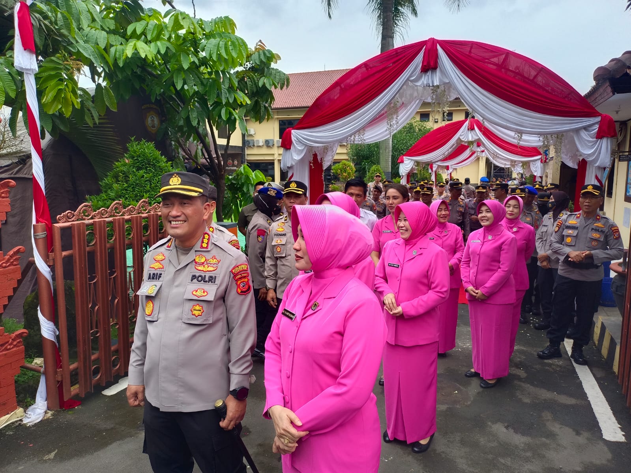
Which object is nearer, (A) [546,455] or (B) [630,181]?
(A) [546,455]

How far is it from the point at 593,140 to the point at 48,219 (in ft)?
18.6

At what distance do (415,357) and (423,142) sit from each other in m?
12.8

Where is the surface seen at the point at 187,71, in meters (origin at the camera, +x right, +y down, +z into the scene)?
(-1.72, -2.22, 5.76)

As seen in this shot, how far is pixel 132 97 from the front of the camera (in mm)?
7059

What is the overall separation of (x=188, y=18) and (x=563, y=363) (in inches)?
242

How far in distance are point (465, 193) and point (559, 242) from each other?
28.8 feet

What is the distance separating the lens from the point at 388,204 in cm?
483

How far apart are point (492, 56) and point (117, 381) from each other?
18.3 ft

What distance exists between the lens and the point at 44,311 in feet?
11.6

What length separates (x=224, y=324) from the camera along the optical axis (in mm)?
2229

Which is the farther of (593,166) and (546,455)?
(593,166)

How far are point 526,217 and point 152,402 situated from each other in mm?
6190

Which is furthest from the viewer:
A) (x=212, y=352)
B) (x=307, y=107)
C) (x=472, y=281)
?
(x=307, y=107)

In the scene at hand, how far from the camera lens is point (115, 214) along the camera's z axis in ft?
13.6

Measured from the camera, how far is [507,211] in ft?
17.7

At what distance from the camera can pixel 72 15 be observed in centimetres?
460

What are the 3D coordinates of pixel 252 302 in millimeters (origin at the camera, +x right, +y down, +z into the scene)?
(-336, 352, 2299)

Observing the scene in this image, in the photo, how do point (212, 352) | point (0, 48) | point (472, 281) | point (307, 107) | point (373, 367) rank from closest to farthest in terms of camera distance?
point (373, 367) → point (212, 352) → point (472, 281) → point (0, 48) → point (307, 107)

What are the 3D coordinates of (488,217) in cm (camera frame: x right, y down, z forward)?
(165, -18, 410)

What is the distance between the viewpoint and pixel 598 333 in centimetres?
532

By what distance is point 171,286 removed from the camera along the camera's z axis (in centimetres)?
219

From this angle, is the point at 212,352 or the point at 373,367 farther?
the point at 212,352
